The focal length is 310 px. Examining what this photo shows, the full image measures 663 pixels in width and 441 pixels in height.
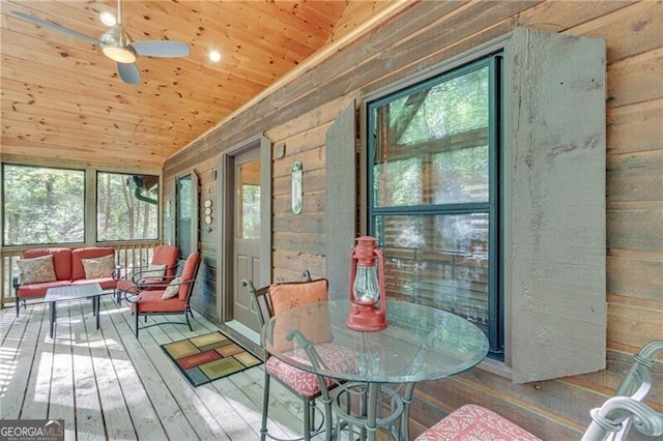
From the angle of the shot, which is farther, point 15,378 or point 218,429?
point 15,378

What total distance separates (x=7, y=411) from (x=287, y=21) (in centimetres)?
357

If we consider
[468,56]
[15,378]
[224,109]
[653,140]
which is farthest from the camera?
[224,109]

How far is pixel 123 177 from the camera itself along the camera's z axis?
5.80 meters

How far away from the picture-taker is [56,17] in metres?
2.48

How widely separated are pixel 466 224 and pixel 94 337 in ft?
13.4

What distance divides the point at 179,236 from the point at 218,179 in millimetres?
1955

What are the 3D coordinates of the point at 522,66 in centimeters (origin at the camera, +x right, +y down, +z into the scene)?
(74, -60, 119)

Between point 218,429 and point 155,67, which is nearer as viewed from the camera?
point 218,429

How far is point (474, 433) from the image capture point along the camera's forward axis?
1.09 metres

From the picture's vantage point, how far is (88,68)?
3129 mm

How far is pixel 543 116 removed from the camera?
1159 millimetres

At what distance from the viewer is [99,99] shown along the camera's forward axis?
3656mm

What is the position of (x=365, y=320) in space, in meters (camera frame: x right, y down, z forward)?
(0.15, 0.44, 1.36)

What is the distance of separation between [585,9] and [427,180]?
891 millimetres

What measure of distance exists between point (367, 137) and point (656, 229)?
4.61ft

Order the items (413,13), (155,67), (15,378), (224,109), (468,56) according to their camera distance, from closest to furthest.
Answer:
(468,56), (413,13), (15,378), (155,67), (224,109)

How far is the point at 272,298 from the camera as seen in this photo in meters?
1.73

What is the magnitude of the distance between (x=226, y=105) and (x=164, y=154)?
2.51 meters

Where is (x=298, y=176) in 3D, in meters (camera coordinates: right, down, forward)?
(-0.28, -0.37, 2.60)

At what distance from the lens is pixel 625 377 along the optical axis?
101cm

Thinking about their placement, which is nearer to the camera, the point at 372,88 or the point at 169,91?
the point at 372,88

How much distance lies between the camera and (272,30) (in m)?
2.74
